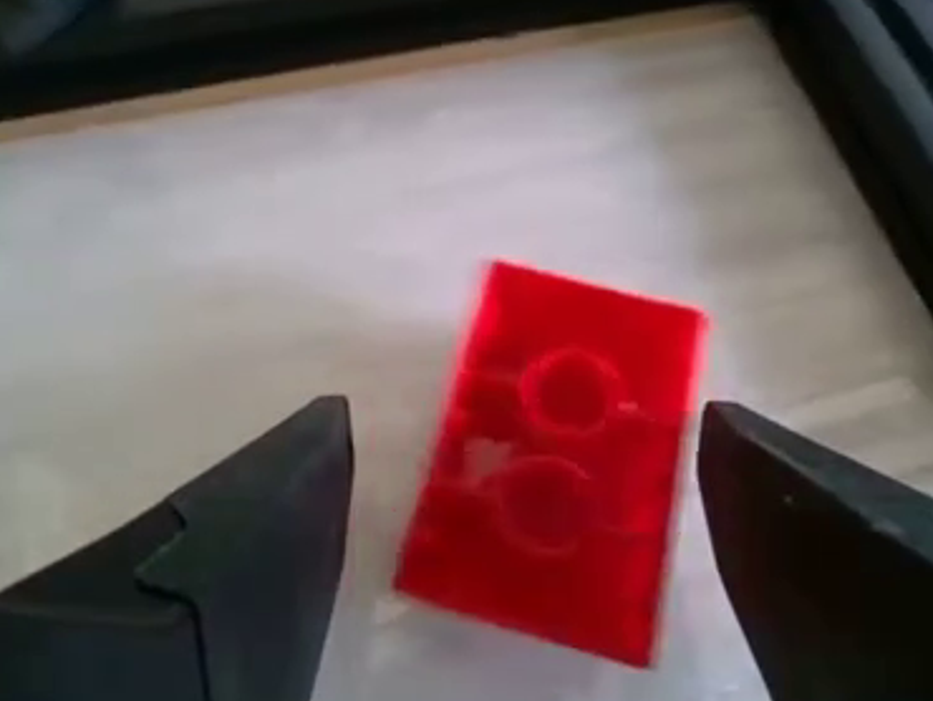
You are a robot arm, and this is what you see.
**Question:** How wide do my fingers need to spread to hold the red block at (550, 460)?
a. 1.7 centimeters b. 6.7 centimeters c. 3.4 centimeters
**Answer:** c

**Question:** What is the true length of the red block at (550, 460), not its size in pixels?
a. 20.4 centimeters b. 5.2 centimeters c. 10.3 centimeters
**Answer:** b

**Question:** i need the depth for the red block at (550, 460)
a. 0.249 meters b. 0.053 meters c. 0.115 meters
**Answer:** c

